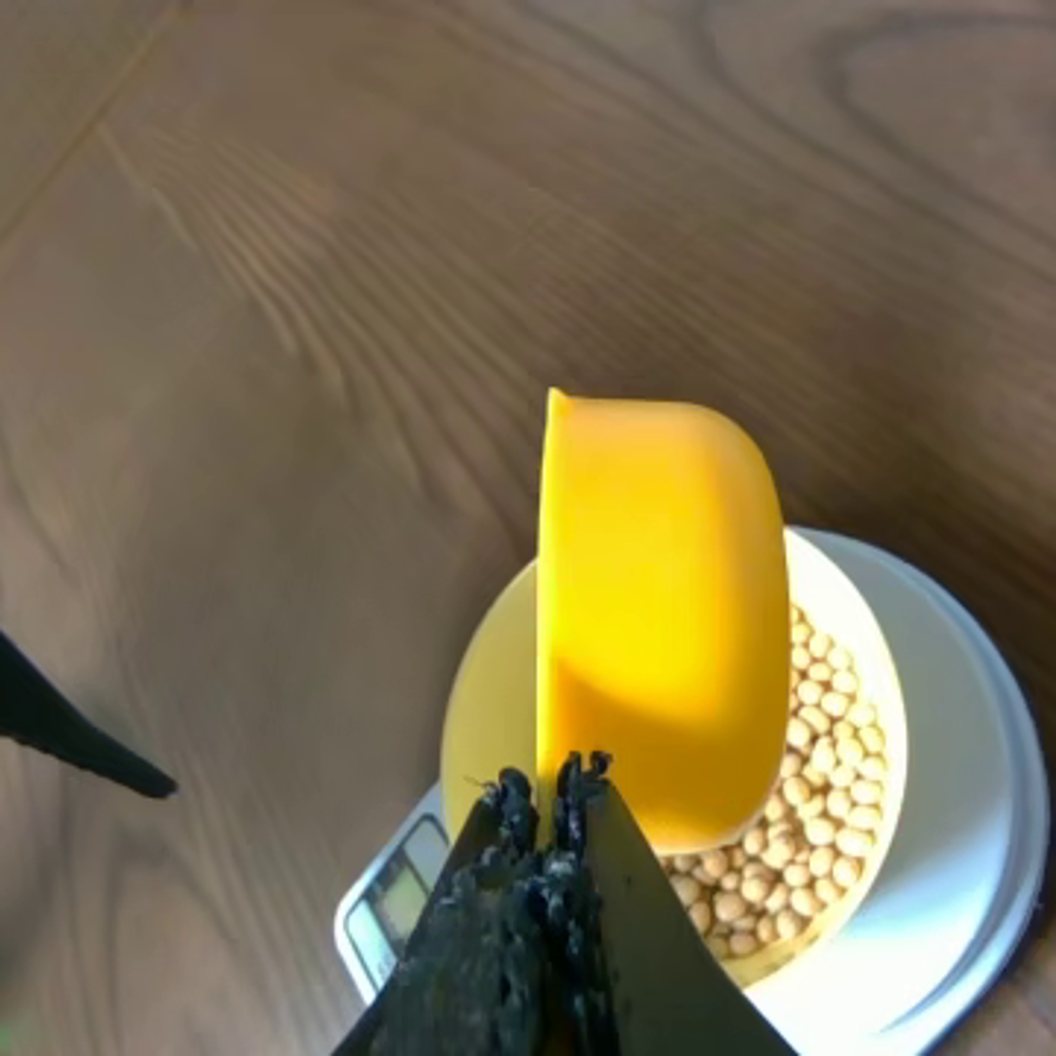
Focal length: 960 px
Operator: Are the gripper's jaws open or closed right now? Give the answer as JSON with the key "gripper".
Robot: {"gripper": "closed"}
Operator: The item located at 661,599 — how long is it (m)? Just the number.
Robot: 0.058
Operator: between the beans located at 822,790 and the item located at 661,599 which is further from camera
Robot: beans
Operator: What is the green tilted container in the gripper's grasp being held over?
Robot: It's yellow, not green; it's held over a bowl of beans.
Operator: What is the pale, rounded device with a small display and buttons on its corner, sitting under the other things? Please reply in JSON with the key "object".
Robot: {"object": "digital kitchen scale"}
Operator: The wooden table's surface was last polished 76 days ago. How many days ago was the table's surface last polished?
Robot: The table's surface was last polished 76 days ago.
